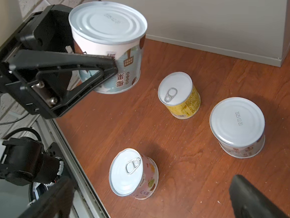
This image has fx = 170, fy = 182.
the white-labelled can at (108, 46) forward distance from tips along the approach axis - 8.3cm.
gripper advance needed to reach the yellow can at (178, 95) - 22.9cm.
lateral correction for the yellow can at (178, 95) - Right.
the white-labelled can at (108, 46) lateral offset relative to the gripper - Left by 3.3cm.
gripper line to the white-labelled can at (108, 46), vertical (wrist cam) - Up by 5.3cm.
